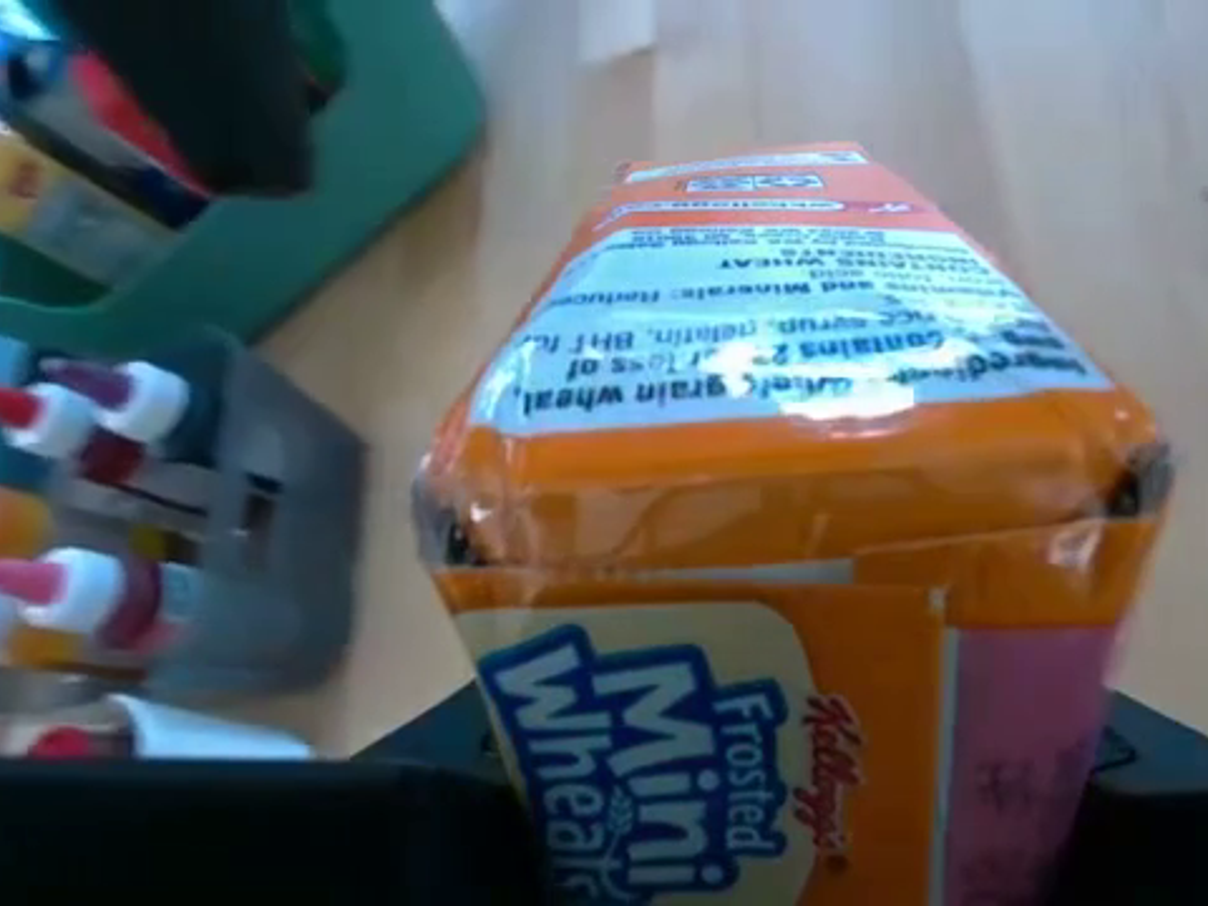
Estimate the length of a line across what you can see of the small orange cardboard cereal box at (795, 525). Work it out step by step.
Real span ≈ 4.1 cm
Edges: (416, 525), (1161, 525)
Span in pixels = 1161 - 416 = 745 px
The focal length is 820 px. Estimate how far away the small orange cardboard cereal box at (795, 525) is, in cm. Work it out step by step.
Depth = focal length * real span / span in pixels = 820 * 4.1 / 745 = 4.5 cm
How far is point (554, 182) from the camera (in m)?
0.40
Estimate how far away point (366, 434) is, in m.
0.38
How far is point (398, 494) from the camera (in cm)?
36.4
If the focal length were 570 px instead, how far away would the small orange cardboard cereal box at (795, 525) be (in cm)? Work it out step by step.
Depth = focal length * real span / span in pixels = 570 * 4.1 / 745 = 3.1 cm
